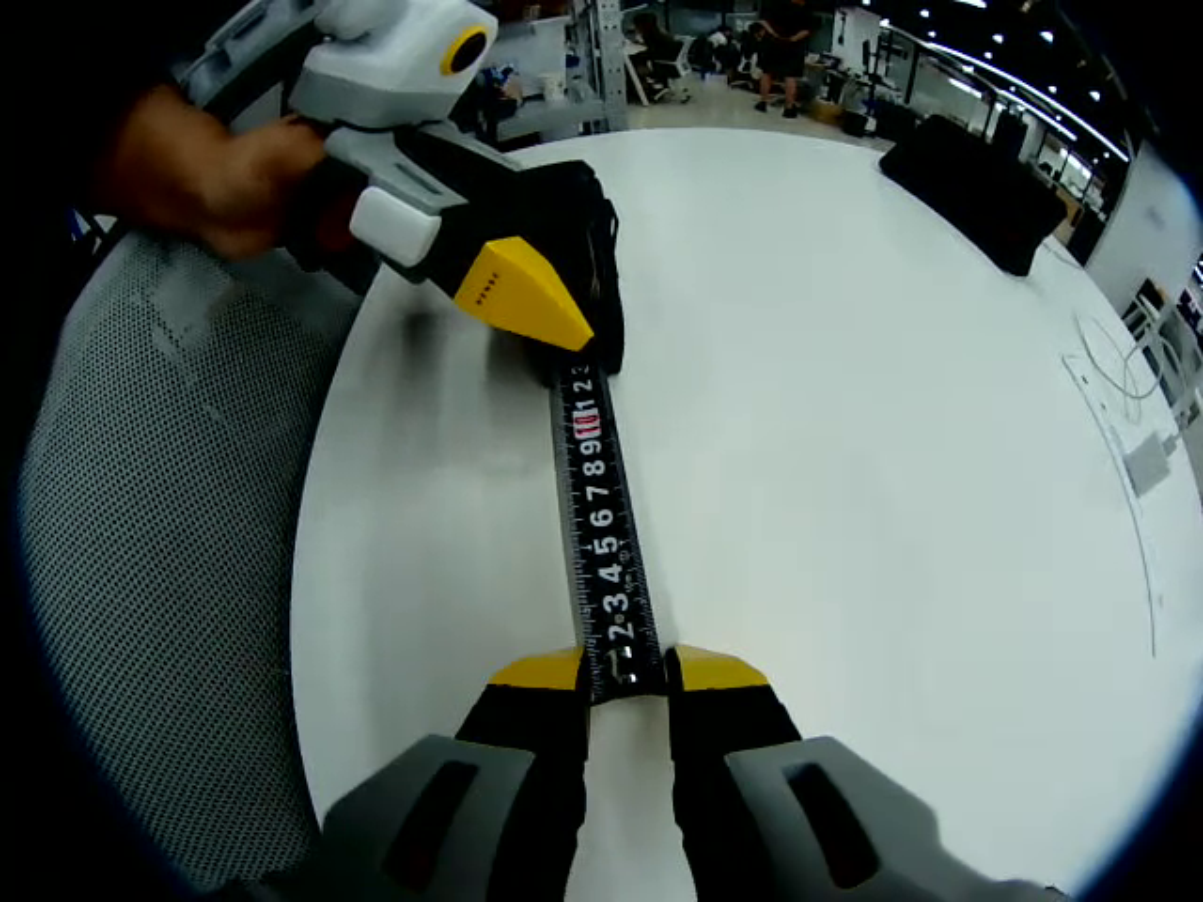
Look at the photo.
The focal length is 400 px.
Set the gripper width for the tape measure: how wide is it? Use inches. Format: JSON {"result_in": 0.9}
